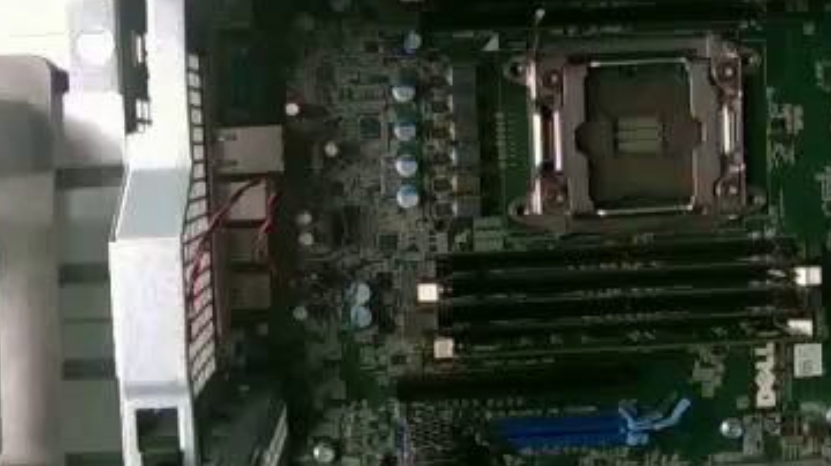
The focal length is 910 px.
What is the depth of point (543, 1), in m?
0.358
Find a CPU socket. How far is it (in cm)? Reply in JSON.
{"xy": [638, 123], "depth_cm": 35.9}
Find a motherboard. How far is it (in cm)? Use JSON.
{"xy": [612, 245], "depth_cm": 36.0}
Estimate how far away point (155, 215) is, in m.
0.212
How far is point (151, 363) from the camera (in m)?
0.209
